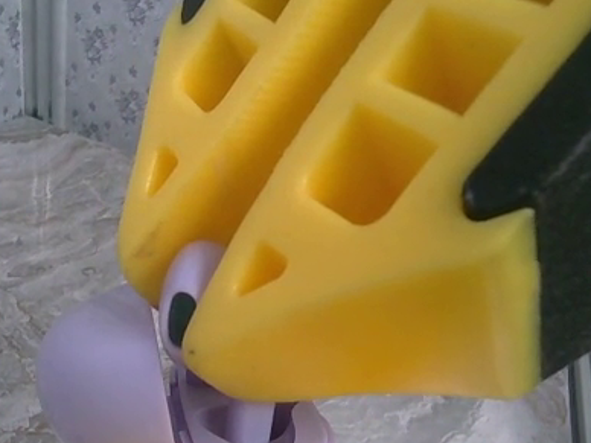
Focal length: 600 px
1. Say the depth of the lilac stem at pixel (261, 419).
Its depth is about 0.076 m.
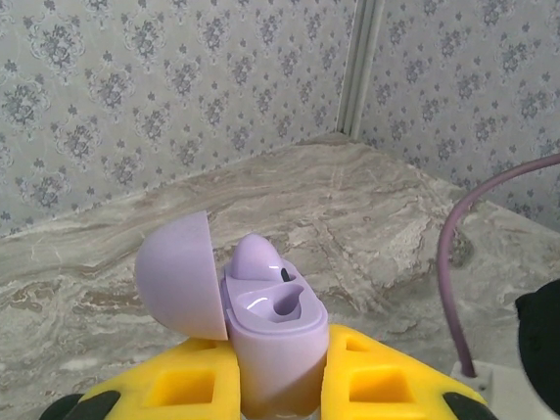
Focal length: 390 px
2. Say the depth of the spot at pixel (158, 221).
Its depth is about 0.565 m.
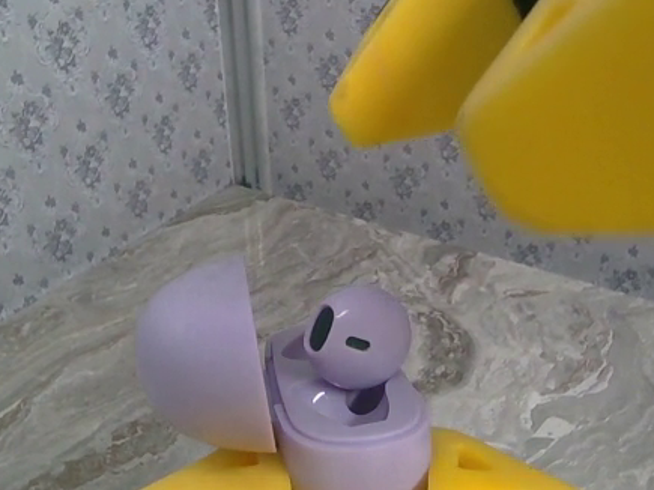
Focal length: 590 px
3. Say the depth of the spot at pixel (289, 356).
Its depth is about 0.092 m.
